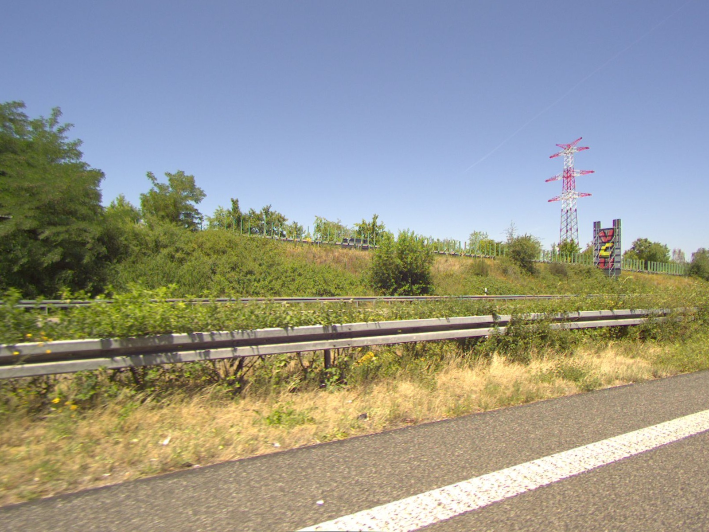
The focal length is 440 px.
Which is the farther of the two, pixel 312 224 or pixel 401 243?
pixel 312 224

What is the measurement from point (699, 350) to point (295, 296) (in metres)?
20.7

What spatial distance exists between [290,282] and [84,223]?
42.5 ft

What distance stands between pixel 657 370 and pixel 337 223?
1748 inches

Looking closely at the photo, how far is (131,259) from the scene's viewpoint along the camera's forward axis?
2620 cm

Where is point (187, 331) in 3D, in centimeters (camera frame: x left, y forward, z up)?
(180, 461, -68)

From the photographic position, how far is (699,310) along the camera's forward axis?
10819mm

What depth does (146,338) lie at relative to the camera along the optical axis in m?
4.39

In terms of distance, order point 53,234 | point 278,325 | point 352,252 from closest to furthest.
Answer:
point 278,325 → point 53,234 → point 352,252

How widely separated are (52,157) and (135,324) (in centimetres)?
2981

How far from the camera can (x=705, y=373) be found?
6.97 m

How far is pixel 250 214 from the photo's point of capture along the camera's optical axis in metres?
45.0

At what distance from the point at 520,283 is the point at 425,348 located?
3889cm

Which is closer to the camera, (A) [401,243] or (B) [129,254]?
(B) [129,254]

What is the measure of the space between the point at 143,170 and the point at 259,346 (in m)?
31.1

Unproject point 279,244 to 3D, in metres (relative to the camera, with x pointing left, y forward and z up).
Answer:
(6.43, 36.82, 1.78)

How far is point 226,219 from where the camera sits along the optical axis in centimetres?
4325

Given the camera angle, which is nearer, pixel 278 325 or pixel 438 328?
pixel 278 325

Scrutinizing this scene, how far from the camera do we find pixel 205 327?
501 centimetres

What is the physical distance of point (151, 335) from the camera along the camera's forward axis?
440 cm

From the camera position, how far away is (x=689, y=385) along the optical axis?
618 cm

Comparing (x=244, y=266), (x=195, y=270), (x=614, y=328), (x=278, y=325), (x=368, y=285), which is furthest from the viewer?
(x=368, y=285)

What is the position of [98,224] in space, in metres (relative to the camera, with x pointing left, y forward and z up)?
(14.10, 23.40, 2.18)
